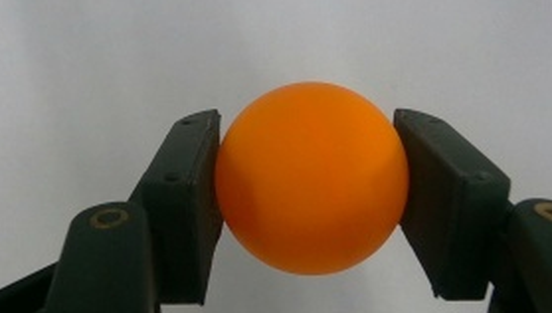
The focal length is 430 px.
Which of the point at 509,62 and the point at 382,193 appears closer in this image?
the point at 382,193

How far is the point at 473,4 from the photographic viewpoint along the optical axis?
0.166m

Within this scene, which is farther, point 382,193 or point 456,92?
point 456,92

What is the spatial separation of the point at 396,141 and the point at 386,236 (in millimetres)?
21

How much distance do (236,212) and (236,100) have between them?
0.087m

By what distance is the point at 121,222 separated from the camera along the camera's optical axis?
73 mm

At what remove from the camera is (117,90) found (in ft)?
0.580

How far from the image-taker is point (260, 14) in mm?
172

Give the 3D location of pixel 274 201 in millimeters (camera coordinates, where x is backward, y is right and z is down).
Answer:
(-89, 0, 9)

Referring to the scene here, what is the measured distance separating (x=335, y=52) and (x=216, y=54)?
4.8cm

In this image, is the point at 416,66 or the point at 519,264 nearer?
the point at 519,264

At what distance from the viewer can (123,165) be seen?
0.581 ft

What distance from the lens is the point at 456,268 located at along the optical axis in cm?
8.2

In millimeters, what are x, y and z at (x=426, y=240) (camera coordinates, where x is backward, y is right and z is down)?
(-89, 31, 18)

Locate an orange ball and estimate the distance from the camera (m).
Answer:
[311,177], 0.088 m

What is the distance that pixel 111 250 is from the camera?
66 millimetres

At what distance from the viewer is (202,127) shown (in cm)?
10.2

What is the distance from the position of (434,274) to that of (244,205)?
0.041 m
